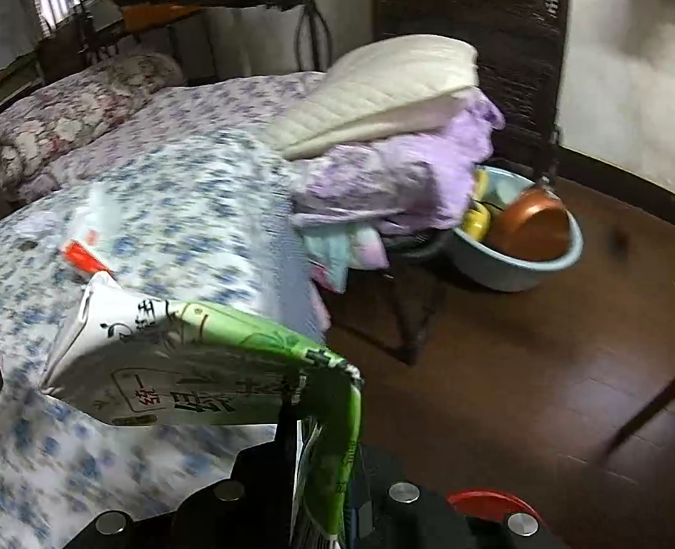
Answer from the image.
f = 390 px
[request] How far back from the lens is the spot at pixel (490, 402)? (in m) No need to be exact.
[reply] approximately 0.70 m
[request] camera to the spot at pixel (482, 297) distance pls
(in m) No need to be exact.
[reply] approximately 0.89 m
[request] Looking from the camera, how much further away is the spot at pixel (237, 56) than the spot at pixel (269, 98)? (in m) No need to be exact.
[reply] approximately 0.41 m
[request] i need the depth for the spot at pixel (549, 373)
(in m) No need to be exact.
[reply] approximately 0.73 m
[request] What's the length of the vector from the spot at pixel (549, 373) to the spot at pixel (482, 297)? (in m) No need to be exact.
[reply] approximately 0.25 m
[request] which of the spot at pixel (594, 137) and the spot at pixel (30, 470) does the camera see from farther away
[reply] the spot at pixel (594, 137)
